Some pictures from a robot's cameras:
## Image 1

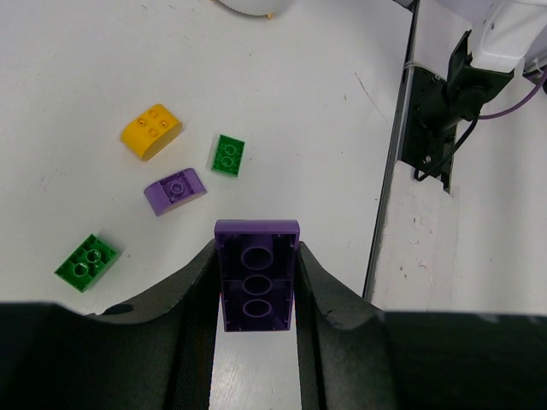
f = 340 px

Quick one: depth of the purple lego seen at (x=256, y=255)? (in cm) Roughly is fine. 13
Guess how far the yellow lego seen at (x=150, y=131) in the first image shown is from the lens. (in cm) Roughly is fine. 36
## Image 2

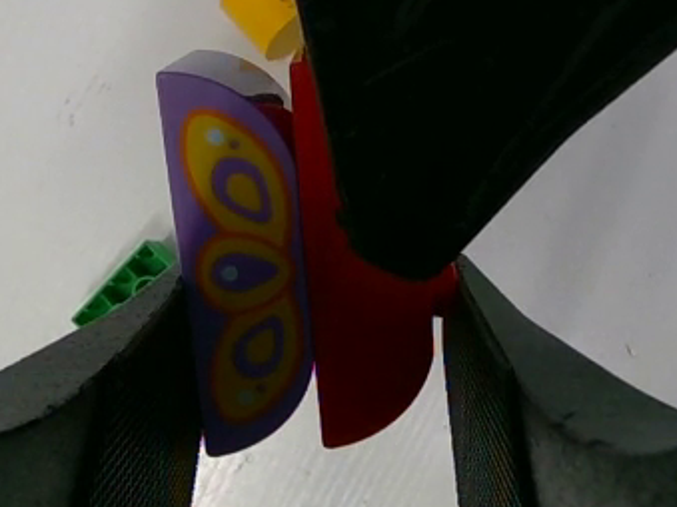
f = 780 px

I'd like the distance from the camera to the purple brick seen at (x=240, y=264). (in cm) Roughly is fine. 12
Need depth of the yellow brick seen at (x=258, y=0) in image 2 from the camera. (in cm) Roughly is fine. 32
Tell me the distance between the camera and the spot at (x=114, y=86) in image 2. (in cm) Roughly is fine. 36
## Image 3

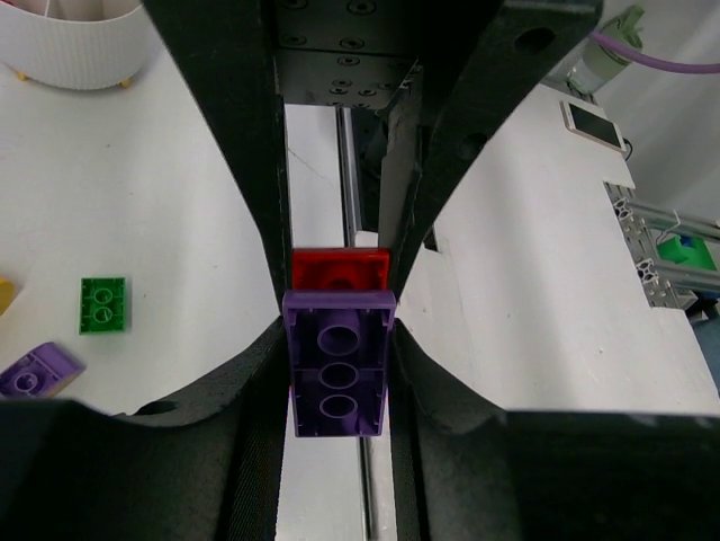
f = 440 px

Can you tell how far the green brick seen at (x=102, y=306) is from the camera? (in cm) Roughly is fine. 35
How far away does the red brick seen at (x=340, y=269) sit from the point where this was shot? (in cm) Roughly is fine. 14
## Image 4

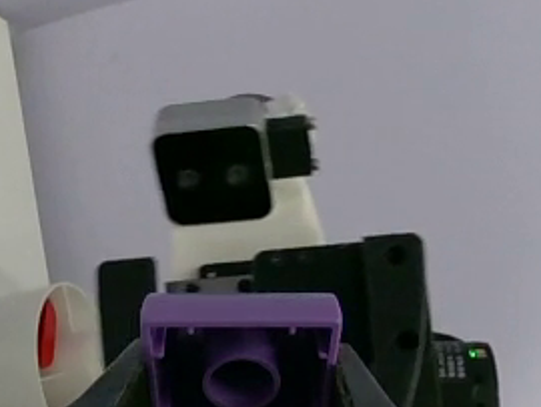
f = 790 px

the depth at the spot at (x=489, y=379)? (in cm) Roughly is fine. 33
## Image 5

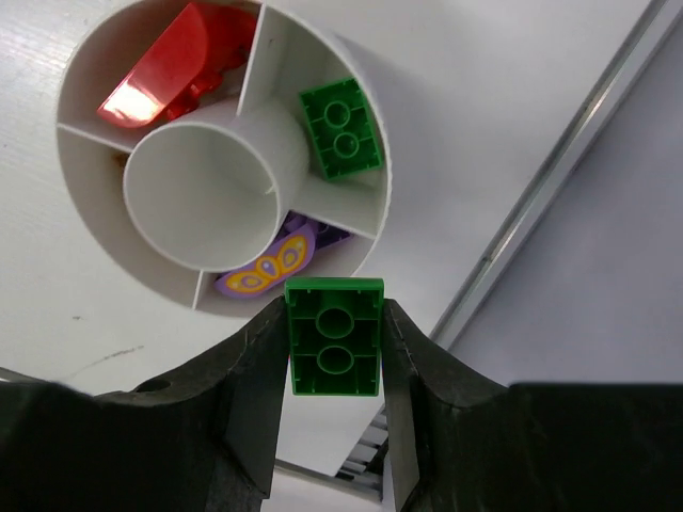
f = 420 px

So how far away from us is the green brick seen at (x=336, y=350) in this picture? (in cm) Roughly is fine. 15
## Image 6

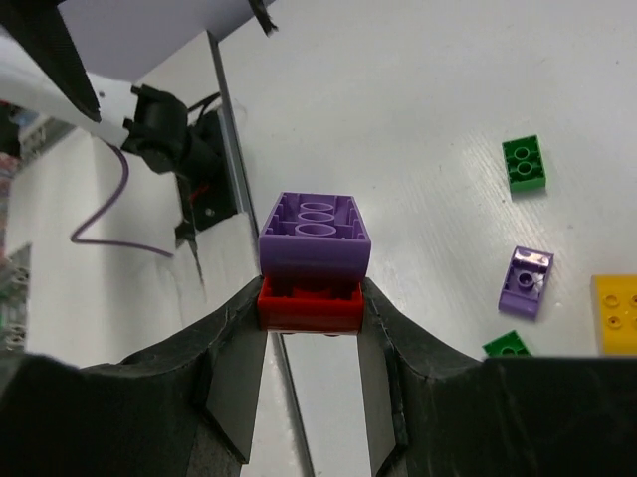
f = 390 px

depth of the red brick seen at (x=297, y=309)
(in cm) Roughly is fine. 12
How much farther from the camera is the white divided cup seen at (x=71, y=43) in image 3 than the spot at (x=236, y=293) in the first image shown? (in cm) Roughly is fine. 23
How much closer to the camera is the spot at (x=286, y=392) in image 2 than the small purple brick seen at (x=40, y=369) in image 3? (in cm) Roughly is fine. 19
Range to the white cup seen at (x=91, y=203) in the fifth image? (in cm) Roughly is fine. 20
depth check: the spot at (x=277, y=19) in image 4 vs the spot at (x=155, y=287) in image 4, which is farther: spot at (x=277, y=19) in image 4
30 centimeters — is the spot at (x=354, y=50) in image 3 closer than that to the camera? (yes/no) yes
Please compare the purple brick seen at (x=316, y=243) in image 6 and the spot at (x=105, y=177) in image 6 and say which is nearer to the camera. purple brick seen at (x=316, y=243) in image 6
